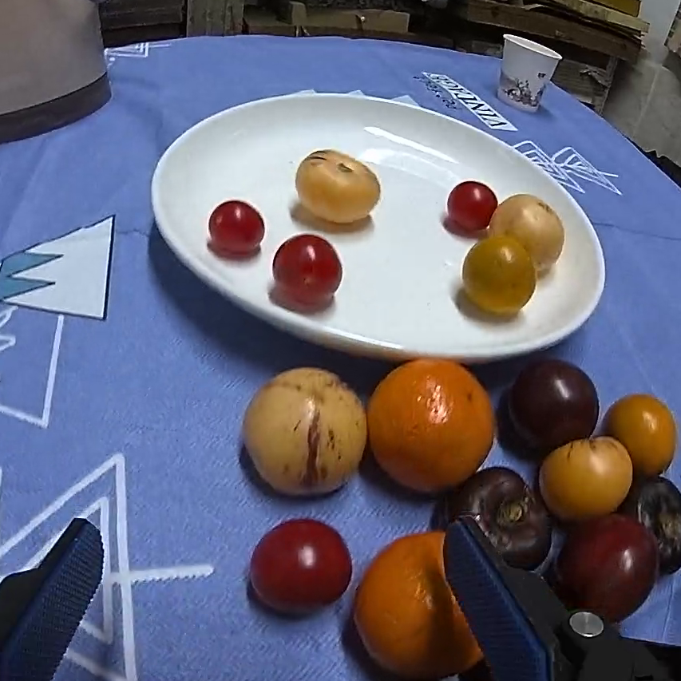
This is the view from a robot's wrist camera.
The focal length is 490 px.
the red tomato at (305, 263) width across - 1 inch
further back: the red tomato at (305, 263) or the paper cup - The paper cup
the white plate depth value - 9 inches
